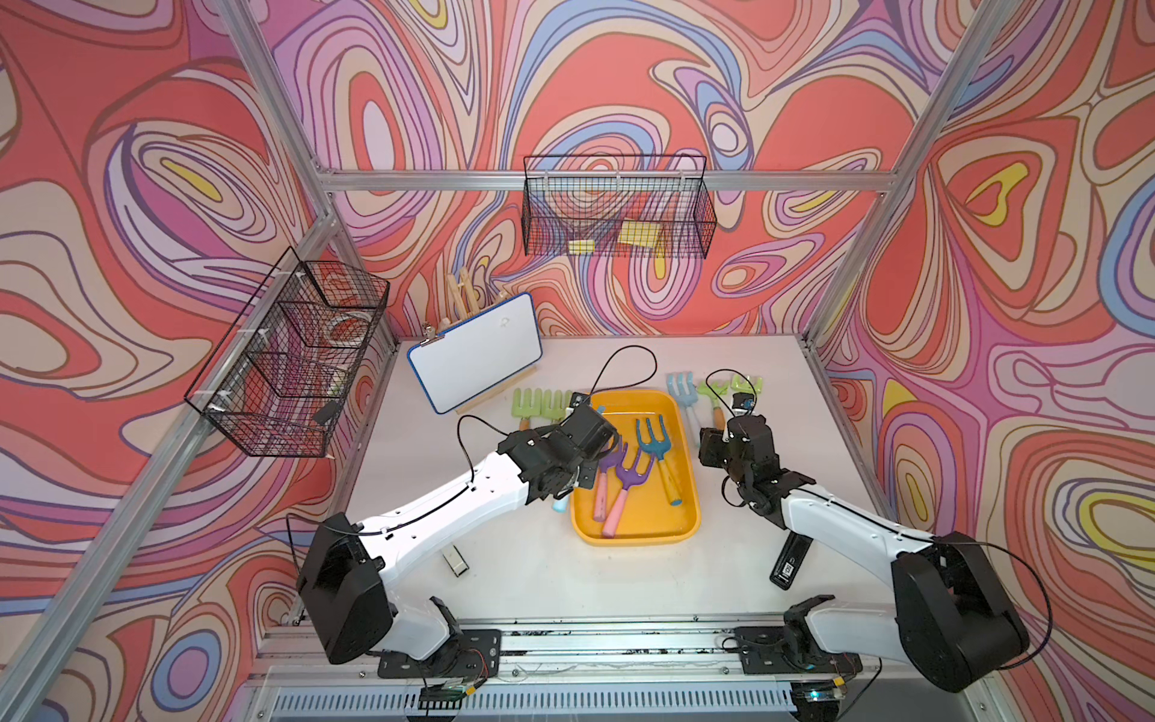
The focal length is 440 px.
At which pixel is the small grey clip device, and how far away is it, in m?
(462, 567), 0.822 m
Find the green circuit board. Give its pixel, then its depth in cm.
(448, 694), 71.8 cm
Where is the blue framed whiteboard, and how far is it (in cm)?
(488, 340), 92.8 cm
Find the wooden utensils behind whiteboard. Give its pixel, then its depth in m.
(459, 299), 0.907 m
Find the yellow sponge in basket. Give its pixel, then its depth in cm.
(645, 234), 91.4 cm
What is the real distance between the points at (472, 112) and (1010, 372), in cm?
101.3
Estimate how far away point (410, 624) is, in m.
0.54
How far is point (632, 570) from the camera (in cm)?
83.8
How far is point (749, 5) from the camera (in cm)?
73.0
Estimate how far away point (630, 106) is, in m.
0.84
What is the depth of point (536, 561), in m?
0.86
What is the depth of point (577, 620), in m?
0.81
